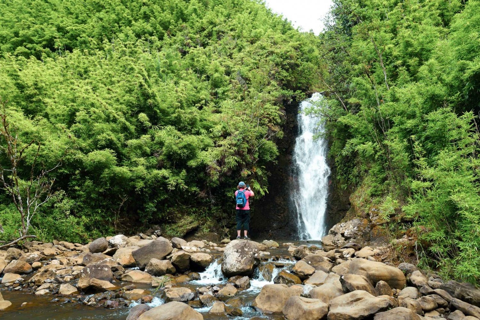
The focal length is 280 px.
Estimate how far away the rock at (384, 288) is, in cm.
516.0
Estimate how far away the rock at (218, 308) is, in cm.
523.4
